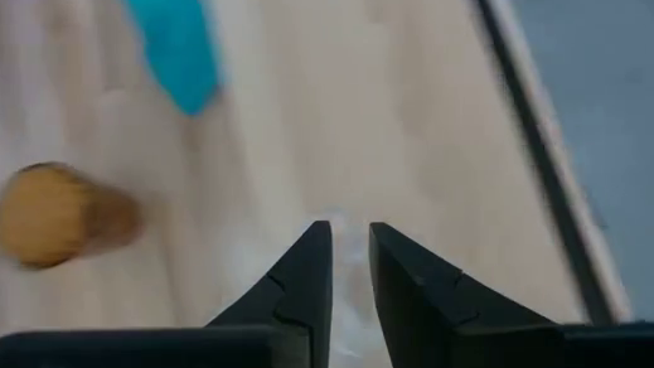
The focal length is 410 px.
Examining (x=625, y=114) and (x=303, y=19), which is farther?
(x=625, y=114)

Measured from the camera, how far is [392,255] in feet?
0.29

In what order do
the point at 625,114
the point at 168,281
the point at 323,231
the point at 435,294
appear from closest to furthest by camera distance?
the point at 435,294 → the point at 323,231 → the point at 168,281 → the point at 625,114

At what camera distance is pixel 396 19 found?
30.8 centimetres

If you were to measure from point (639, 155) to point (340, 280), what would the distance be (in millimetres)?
1295

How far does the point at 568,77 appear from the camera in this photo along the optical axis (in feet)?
4.09

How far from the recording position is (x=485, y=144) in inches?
11.47

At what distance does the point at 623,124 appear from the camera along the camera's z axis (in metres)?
1.22

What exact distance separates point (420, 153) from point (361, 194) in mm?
52

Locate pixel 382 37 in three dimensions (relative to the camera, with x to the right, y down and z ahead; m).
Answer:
(0.042, -0.111, 0.307)

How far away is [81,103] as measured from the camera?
46.9 cm

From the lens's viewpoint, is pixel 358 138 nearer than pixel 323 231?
No

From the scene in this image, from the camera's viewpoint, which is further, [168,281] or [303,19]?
[168,281]

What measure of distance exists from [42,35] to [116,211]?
268 mm

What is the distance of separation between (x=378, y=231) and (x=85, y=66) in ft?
1.64

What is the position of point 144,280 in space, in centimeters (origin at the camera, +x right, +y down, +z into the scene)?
(-19.6, 10.3, 44.0)

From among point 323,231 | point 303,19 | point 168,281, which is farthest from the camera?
point 168,281

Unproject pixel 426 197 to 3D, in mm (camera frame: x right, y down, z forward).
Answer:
(70, 9, 291)

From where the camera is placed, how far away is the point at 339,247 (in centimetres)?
29.1

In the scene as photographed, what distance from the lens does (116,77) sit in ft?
1.55

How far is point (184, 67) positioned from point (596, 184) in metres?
1.22

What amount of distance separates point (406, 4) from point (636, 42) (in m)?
1.33

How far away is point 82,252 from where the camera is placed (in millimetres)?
340
